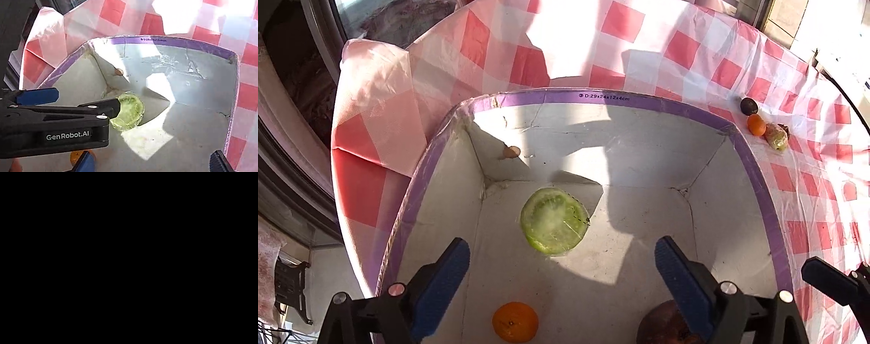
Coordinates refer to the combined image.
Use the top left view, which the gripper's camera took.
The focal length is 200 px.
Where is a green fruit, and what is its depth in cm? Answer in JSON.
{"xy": [128, 111], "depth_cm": 30.3}
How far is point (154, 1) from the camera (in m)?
0.401
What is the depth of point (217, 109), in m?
0.292
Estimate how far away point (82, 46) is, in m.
0.297
